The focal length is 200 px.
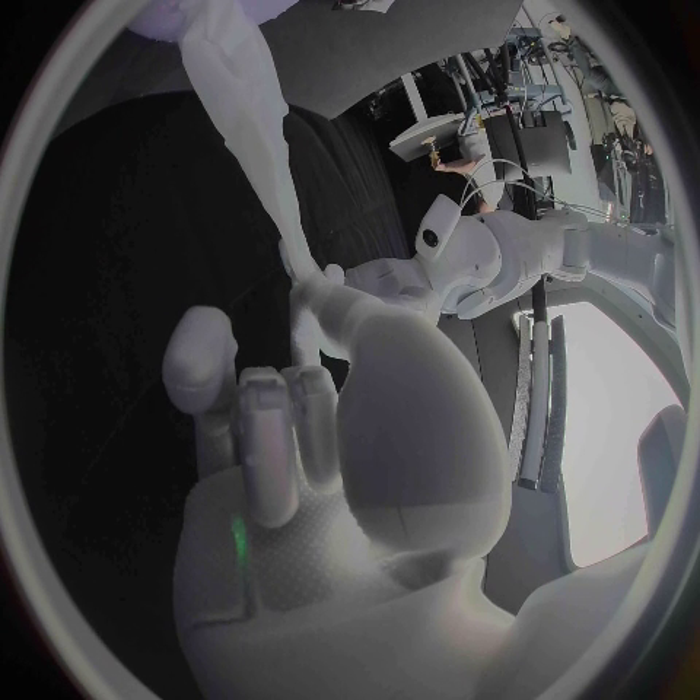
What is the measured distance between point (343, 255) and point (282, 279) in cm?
53.1

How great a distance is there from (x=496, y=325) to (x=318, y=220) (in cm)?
196.6

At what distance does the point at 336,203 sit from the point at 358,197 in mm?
391

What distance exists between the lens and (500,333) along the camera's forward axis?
1647 millimetres

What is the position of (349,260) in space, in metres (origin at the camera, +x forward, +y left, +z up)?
(1.185, -0.030, 0.447)

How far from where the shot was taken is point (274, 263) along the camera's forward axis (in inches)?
27.02

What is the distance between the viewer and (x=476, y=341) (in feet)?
5.86

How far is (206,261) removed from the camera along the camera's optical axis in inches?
18.27

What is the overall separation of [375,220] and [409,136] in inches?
26.17

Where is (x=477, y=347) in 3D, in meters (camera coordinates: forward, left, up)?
(1.734, -1.355, 0.012)

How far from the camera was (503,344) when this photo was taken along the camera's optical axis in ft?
5.11

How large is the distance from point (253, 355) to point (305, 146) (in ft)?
3.26

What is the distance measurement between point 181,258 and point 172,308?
11.1 centimetres

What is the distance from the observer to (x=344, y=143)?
4.302 feet

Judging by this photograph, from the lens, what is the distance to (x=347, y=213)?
1225 mm

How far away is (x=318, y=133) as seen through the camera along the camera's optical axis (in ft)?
3.32

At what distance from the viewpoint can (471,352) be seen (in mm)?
1744

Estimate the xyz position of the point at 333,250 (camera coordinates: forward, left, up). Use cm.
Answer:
(104.9, 6.3, 44.6)
